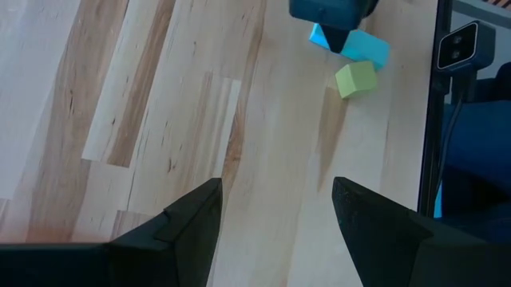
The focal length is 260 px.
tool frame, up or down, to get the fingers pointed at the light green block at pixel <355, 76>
You'd move up.
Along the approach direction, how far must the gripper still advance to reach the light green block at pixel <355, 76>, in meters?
0.185 meters along the approach axis.
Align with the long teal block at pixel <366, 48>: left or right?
Right.
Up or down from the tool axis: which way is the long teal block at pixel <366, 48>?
Move the gripper up.
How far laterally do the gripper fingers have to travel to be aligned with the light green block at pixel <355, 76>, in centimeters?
9.3 centimeters right or so.
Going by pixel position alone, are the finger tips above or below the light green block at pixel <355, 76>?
The finger tips appear below the light green block at pixel <355, 76> in the image.
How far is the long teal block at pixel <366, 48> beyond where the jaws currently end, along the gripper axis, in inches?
8.8 inches or so.
